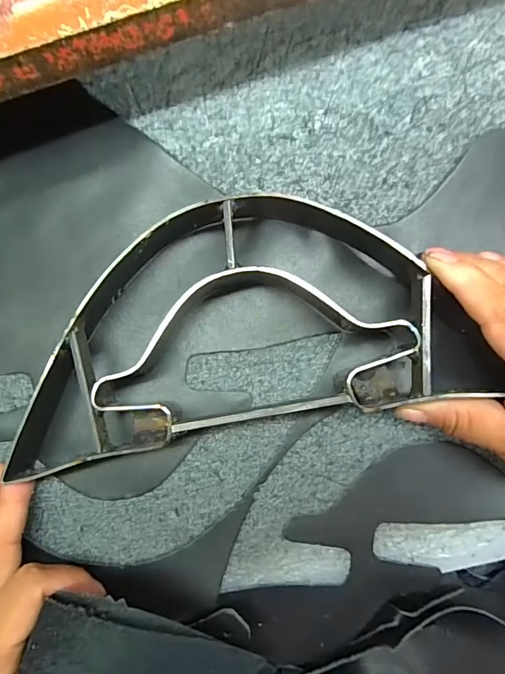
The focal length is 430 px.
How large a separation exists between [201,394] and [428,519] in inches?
5.62

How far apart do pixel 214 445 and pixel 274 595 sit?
0.090 m

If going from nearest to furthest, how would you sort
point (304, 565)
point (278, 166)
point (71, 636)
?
point (71, 636), point (304, 565), point (278, 166)

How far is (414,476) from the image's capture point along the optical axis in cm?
24.1

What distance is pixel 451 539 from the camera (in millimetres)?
237

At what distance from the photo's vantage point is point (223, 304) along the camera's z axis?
24.9 centimetres

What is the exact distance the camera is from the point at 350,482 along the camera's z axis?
0.790 feet

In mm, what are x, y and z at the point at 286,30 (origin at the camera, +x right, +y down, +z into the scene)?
(18, -174, 267)

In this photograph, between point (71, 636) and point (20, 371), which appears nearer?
point (71, 636)

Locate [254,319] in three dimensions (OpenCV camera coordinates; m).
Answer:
(0.000, -0.008, 0.248)

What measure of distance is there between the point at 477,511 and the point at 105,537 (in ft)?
0.678

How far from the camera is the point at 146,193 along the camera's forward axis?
0.248 metres

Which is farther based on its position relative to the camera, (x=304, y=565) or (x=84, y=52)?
(x=304, y=565)

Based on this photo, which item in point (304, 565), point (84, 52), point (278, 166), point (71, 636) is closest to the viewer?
point (71, 636)

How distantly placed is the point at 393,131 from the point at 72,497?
0.277m

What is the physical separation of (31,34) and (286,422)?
0.217 meters

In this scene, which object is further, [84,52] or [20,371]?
[20,371]

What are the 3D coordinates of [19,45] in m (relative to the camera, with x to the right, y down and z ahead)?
(-0.101, -0.123, 0.191)

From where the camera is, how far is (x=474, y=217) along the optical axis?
256 millimetres

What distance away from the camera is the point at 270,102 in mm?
262

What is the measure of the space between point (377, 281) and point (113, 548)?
0.212 m

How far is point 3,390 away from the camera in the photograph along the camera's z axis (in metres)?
0.244

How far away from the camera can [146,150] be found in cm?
24.6
